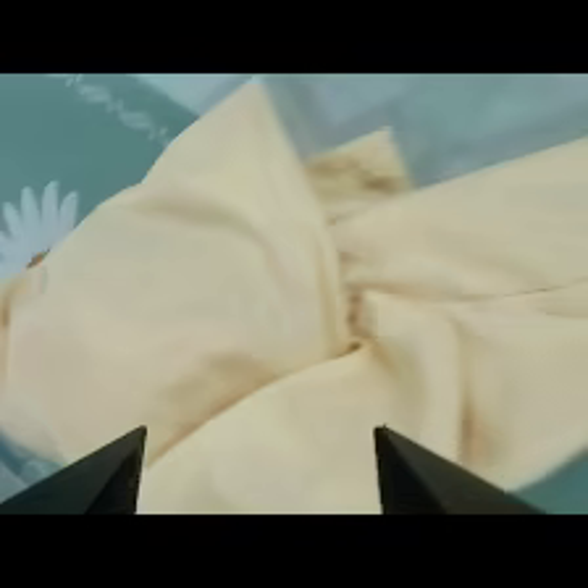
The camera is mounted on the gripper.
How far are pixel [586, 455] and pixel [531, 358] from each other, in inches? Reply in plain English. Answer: The real-world distance between pixel [586, 455] and pixel [531, 358] is approximately 1.9 in.
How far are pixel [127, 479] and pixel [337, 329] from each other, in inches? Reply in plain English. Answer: The real-world distance between pixel [127, 479] and pixel [337, 329] is approximately 6.8 in.
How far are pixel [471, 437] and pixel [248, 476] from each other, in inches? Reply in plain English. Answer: The real-world distance between pixel [471, 437] and pixel [248, 476] is approximately 4.9 in.
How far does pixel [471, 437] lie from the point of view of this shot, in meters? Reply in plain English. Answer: In this image, the depth of pixel [471, 437] is roughly 0.292 m.
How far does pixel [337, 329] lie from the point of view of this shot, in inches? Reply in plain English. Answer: Pixel [337, 329] lies at roughly 12.6 in from the camera.
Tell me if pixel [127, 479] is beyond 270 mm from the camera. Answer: No.
